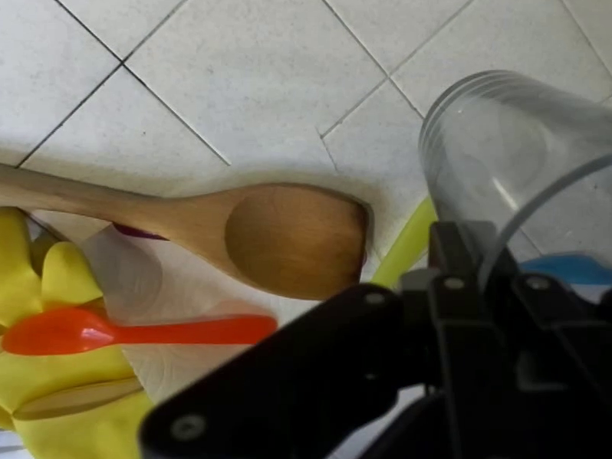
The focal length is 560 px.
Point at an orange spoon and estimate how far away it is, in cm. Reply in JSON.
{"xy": [140, 333], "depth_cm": 33.3}
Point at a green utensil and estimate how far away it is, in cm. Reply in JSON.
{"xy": [408, 245], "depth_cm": 37.4}
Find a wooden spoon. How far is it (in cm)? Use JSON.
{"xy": [293, 240], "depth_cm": 34.6}
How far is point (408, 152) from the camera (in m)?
0.360
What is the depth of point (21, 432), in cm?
33.6
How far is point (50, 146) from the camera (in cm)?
32.7
